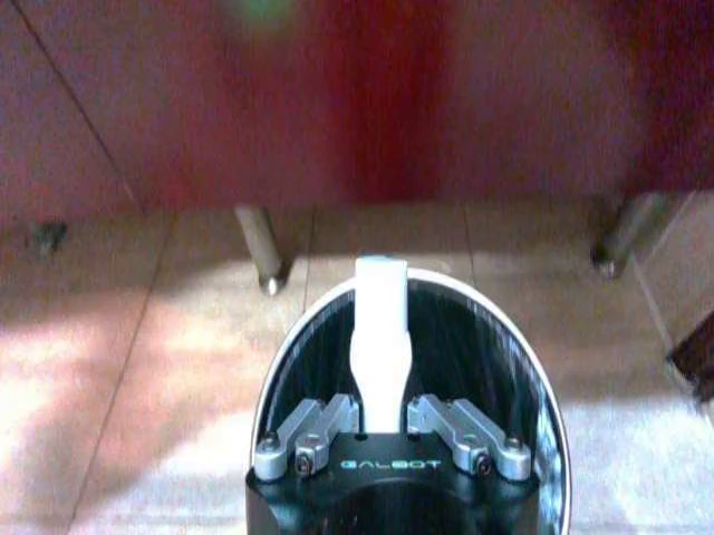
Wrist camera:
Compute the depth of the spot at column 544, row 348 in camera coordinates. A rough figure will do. The spot at column 544, row 348 sits about 60 centimetres away.
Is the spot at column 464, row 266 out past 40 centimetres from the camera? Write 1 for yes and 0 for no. 1
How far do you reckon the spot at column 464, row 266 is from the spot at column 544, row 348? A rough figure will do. Straight line: 17 centimetres.
